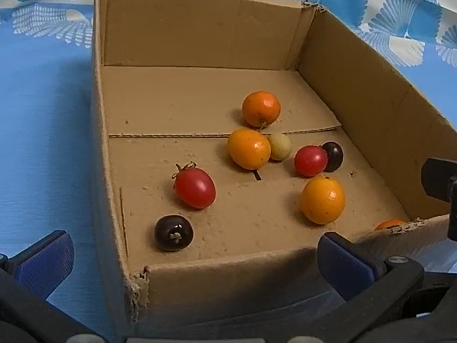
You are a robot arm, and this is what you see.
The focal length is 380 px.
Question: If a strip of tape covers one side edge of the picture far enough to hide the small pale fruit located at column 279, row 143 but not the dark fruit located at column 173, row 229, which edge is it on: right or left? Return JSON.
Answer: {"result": "right"}

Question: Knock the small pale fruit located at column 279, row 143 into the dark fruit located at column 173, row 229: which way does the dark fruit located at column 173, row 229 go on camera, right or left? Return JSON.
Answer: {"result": "left"}

